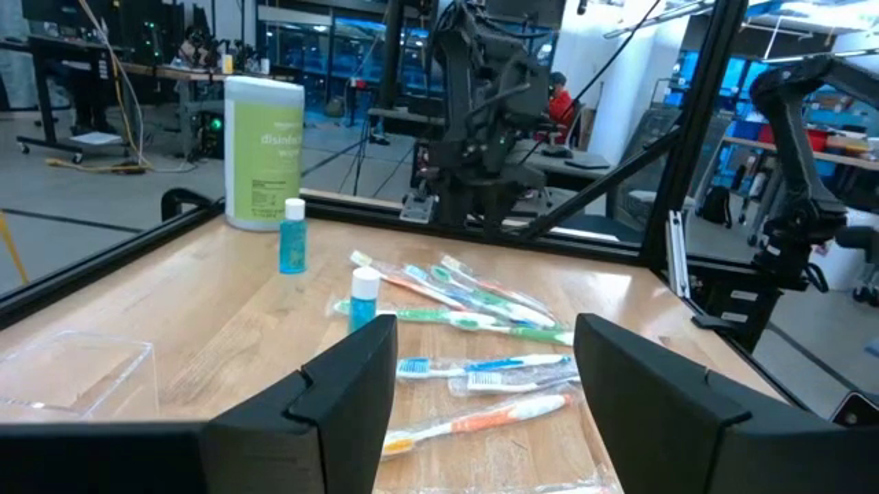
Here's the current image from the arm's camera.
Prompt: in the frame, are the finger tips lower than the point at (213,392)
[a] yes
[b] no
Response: [b] no

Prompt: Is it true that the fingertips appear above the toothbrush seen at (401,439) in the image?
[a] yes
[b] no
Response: [a] yes

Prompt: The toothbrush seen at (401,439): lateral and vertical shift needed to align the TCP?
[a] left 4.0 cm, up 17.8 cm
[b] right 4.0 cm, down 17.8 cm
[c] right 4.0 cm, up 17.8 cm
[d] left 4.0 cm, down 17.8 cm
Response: [d] left 4.0 cm, down 17.8 cm

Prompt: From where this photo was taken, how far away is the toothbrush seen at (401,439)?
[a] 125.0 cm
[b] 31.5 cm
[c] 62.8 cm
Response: [b] 31.5 cm

